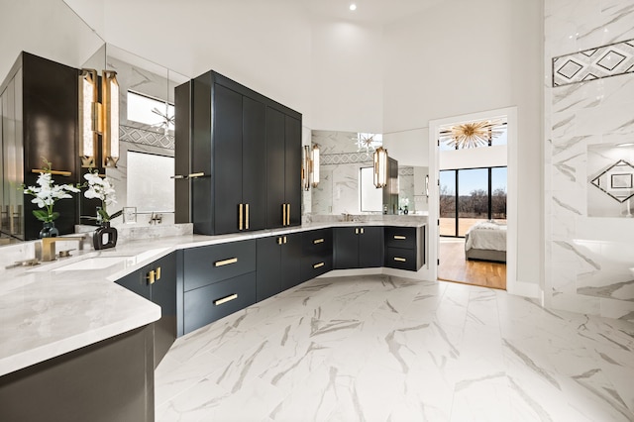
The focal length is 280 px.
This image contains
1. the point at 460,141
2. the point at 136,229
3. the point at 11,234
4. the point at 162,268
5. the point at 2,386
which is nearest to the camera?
the point at 2,386

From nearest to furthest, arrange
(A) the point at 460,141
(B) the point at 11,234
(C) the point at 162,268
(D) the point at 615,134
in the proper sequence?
(B) the point at 11,234 → (C) the point at 162,268 → (D) the point at 615,134 → (A) the point at 460,141

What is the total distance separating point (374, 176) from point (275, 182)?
1.80 m

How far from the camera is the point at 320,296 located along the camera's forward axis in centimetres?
338

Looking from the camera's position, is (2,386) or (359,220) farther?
(359,220)

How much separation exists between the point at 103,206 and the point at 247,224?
3.97ft

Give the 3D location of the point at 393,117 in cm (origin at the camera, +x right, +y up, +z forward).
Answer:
(124, 151, 445)

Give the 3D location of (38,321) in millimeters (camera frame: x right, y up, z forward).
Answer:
(-726, -288, 717)

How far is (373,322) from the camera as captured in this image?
264 centimetres

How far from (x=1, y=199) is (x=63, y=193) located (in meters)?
0.29

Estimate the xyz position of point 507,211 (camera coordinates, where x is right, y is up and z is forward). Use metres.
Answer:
(2.52, -0.01, 3.63)

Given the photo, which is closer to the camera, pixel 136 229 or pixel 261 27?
pixel 136 229

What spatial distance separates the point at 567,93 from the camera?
305cm

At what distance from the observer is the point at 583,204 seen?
9.76 ft

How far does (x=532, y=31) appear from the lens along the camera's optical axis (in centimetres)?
344

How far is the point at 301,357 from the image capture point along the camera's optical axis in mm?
2031

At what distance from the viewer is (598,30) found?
291 cm

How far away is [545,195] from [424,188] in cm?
143

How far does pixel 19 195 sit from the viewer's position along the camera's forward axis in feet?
4.92

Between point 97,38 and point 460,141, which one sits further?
point 460,141

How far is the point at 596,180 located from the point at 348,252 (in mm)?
2882

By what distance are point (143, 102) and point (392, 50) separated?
12.6 feet

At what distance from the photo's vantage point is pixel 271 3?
379 cm
